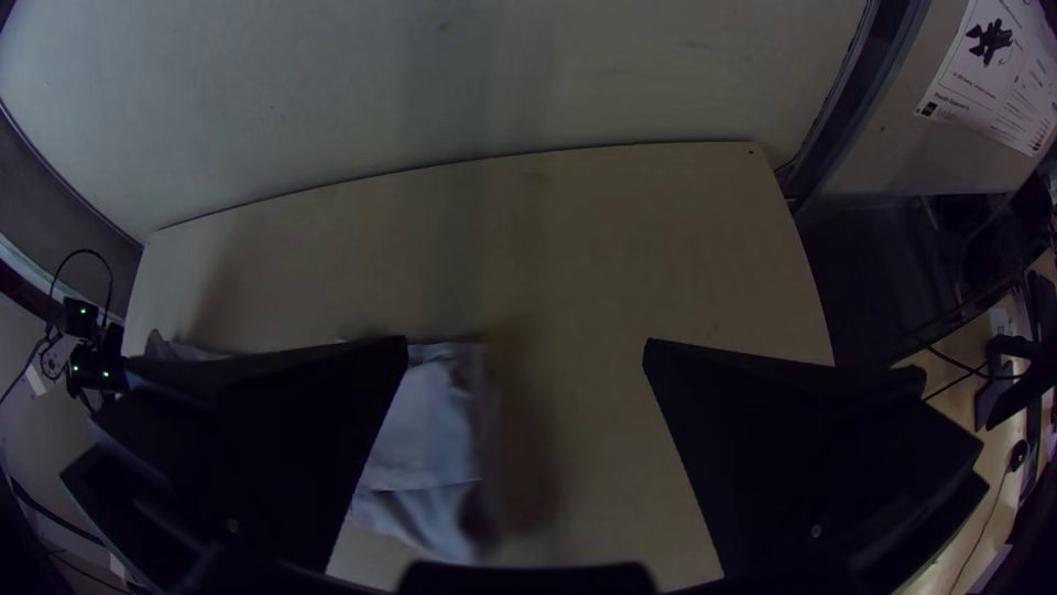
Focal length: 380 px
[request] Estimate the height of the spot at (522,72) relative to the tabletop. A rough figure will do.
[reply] 112mm
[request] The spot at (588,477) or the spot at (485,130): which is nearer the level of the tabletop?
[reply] the spot at (588,477)
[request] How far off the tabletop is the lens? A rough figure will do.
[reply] 359mm
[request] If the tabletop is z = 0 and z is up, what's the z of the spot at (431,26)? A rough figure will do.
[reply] 185mm
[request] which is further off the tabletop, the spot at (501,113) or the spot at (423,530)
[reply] the spot at (501,113)
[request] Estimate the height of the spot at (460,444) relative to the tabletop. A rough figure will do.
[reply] 26mm
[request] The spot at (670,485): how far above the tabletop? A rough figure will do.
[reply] 0mm
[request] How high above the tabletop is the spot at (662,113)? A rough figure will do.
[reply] 39mm
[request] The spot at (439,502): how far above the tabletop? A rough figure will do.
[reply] 20mm
